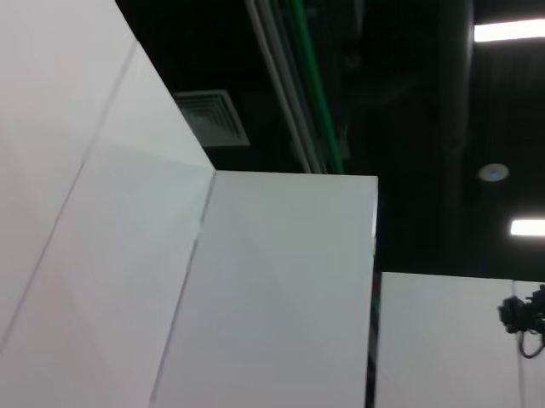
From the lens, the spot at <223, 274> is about 1.19m away.
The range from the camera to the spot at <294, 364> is 1.03m.
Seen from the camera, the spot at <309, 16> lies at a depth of 3.33m.
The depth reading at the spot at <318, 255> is 1.18m.
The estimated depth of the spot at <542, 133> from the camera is 4.18m.
